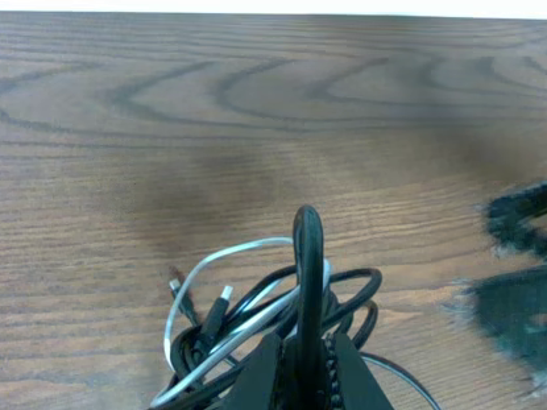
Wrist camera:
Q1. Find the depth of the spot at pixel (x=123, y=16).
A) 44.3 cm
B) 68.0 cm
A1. A)

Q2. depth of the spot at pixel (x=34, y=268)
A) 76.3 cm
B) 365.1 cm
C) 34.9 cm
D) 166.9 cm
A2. C)

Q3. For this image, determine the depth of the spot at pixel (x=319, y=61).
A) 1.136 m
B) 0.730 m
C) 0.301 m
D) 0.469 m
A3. D)

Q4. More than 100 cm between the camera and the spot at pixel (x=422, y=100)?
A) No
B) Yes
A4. A)

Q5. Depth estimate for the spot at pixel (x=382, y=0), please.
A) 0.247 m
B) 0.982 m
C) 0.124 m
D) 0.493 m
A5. D)

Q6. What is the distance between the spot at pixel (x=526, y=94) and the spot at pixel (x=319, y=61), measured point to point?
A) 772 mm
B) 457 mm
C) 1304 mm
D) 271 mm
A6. D)

